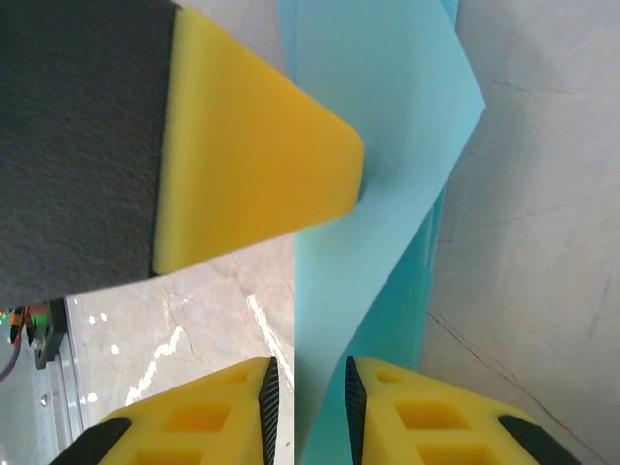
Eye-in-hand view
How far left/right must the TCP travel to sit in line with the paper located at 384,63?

Right: 0.018 meters

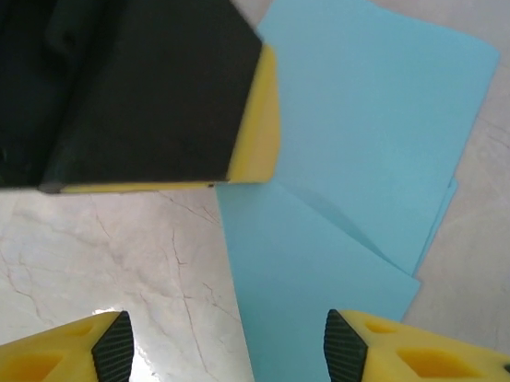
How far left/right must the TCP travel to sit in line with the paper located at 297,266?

Right: 0.029 meters

